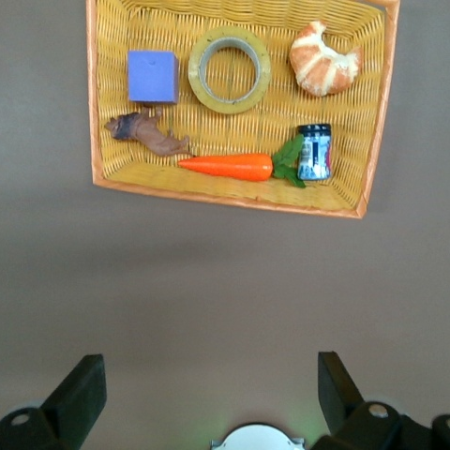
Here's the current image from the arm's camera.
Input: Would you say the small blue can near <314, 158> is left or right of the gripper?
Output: right
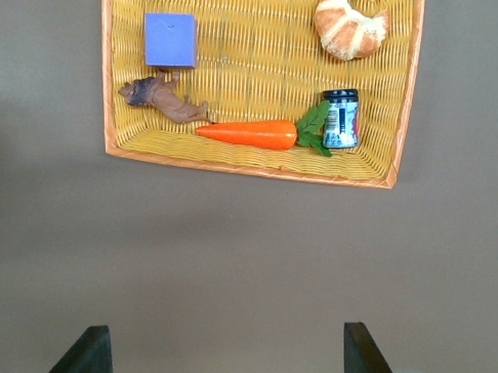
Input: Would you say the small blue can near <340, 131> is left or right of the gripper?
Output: right
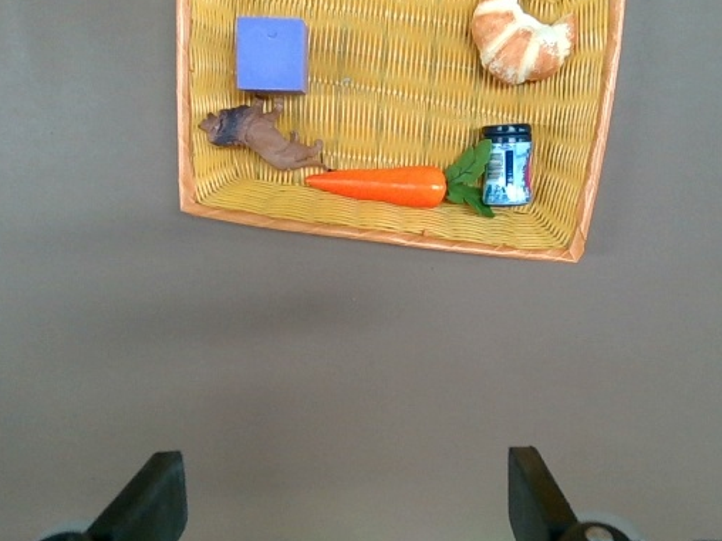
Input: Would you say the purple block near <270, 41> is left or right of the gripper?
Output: left
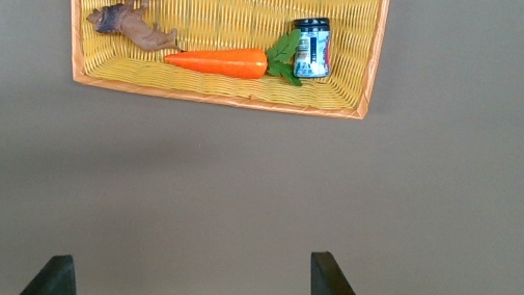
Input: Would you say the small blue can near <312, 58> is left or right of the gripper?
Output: right
